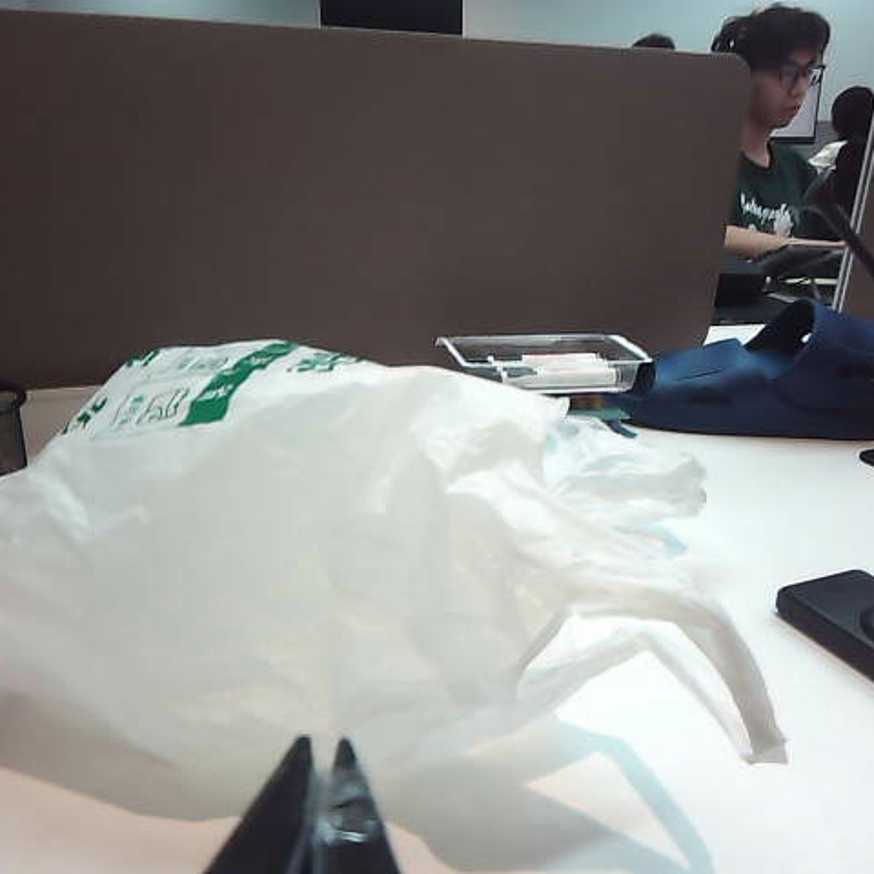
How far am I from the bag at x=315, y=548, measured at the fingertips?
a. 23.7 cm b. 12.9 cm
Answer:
a.
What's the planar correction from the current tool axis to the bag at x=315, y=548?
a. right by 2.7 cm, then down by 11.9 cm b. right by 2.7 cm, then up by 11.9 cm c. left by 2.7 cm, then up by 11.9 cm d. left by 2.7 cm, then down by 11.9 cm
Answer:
d.
